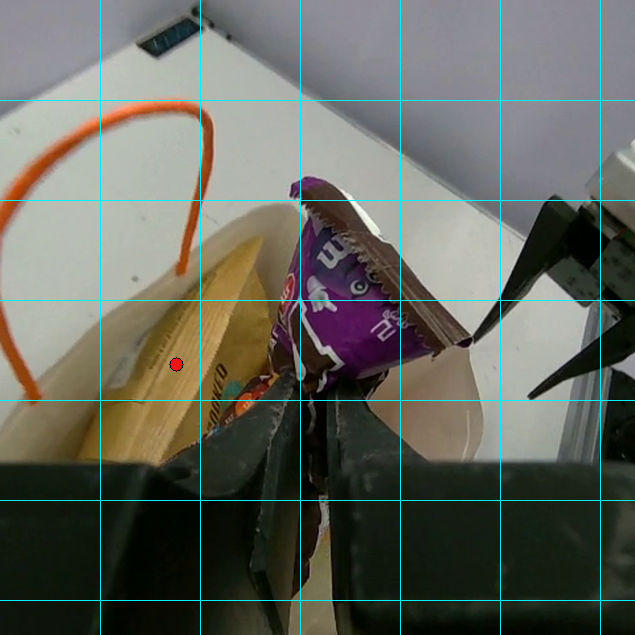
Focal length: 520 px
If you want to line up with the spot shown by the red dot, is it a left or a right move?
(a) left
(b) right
(a)
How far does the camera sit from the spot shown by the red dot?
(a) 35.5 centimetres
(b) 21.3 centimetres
(b)
